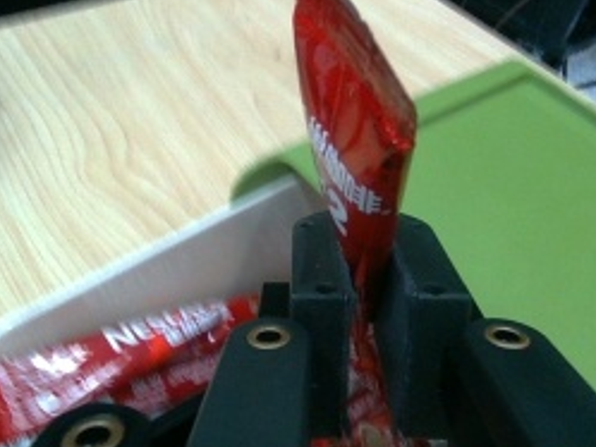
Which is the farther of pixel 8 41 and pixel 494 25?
pixel 494 25

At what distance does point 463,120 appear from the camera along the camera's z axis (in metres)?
0.191

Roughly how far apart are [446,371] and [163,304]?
4.44 inches

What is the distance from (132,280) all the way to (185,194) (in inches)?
6.77

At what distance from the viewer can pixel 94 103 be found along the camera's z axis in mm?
367

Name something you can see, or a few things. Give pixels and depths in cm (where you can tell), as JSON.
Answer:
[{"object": "red sachet", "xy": [350, 127]}, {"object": "white box", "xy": [159, 264], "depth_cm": 15.7}, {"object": "green tray", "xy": [575, 245], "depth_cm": 15.7}]

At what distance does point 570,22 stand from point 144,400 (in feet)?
4.915

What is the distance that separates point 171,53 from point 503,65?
0.282 meters

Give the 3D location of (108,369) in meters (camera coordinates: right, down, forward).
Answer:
(-0.053, 0.041, 0.145)

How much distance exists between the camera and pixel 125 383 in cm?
14.9

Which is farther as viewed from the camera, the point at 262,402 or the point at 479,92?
the point at 479,92

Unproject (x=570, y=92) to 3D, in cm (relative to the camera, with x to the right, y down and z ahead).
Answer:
(10.8, -5.2, 20.5)

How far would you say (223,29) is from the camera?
0.443 meters

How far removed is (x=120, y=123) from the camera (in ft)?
1.170

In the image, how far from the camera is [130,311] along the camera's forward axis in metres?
0.160

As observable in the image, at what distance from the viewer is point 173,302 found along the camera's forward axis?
0.171 meters

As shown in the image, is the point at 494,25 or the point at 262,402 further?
the point at 494,25

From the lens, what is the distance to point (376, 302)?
9.4cm
